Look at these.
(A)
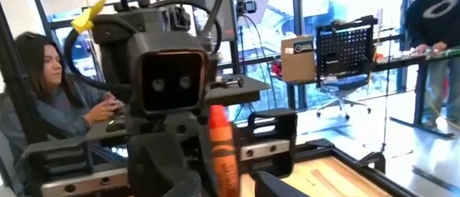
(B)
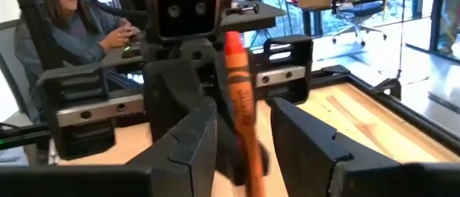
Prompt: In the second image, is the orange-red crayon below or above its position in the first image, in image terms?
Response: above

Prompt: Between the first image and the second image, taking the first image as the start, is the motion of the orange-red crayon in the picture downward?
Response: no

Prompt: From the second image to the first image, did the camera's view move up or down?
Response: up

